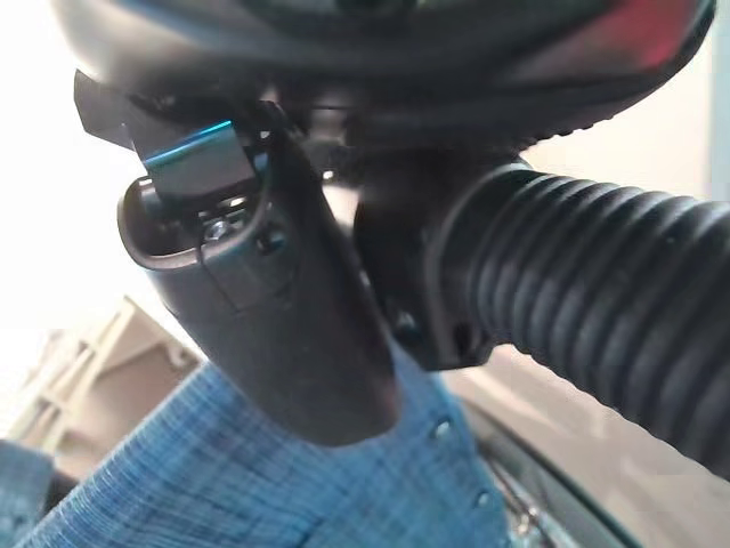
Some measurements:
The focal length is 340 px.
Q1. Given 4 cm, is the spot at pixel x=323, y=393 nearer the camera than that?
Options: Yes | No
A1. No

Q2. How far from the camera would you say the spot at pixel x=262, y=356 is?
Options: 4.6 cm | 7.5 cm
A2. 7.5 cm

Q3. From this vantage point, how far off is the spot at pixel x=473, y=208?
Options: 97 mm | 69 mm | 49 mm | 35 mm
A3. 69 mm

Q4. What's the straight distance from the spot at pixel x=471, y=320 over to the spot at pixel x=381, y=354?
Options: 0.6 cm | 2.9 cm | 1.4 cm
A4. 2.9 cm

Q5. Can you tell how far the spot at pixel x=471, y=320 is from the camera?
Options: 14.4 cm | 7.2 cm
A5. 7.2 cm

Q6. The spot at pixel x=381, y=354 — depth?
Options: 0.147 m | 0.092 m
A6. 0.092 m

